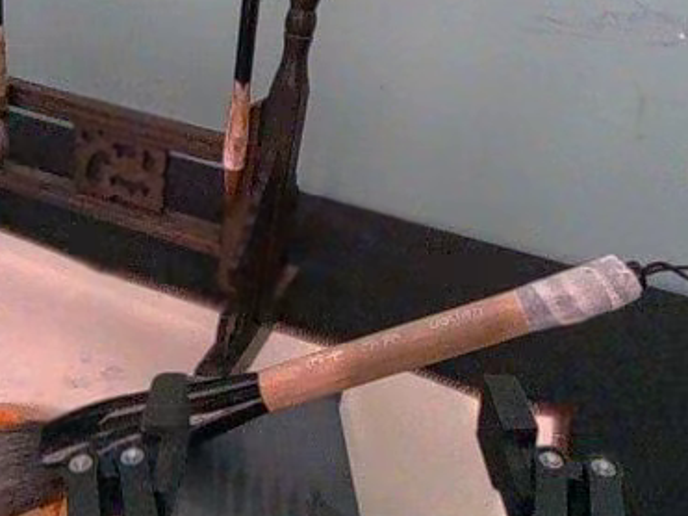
longest extent of the pale handle: 0.114 m
the pale handle est. width: 0.013 m
measured depth of the pale handle: 0.206 m
